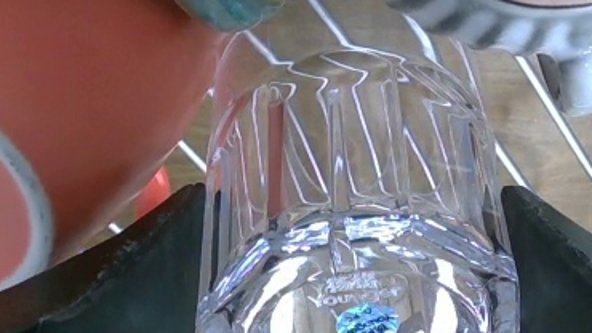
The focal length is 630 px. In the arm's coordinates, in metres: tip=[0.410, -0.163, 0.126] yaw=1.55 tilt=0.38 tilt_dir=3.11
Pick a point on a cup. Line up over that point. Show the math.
Cup: pixel (357, 306)
Going straight down, the gripper lands at: (357, 200)
Error right in the image ≈ 0.001 m
Error up in the image ≈ -0.001 m
Image right, in the arm's axes = (cos(yaw), sin(yaw)) = (cos(1.55), sin(1.55)) = (0.021, 1.000)
Image up, in the arm's axes = (-sin(yaw), cos(yaw)) = (-1.000, 0.021)
Move = error right · image right + error up · image up = 0.001 · (0.021, 1.000) + (-0.001) · (-1.000, 0.021) = (0.001, 0.001) m
New position = tip + move = (0.410, -0.163) + (0.001, 0.001) = (0.411, -0.162) m
Length of the move = √(0.001² + 0.001²) = 0.001 m
Lined up already (within 0.02 m)? 0.001 < 0.02, so yes
